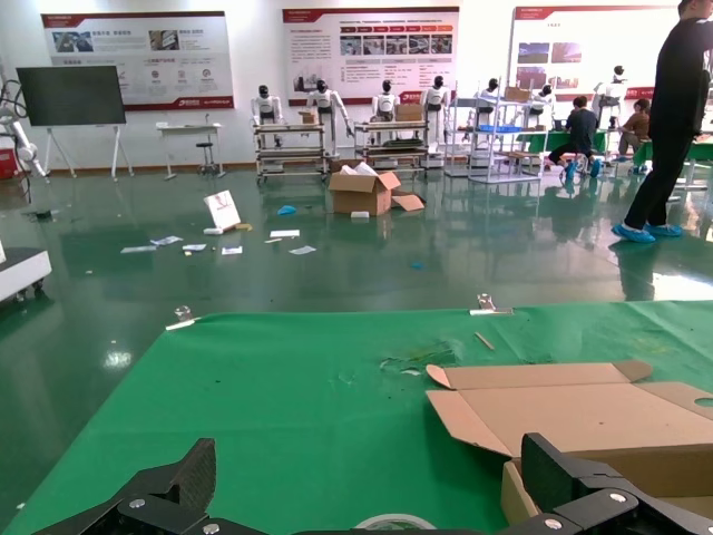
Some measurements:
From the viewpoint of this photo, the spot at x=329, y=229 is 3.82 m away.
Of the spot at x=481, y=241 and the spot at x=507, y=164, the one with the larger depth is the spot at x=507, y=164.
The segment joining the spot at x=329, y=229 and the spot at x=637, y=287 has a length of 2.32 m.
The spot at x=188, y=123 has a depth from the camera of 5.75 m.
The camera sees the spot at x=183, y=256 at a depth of 3.23 m.
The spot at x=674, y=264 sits 2.90 m from the camera.
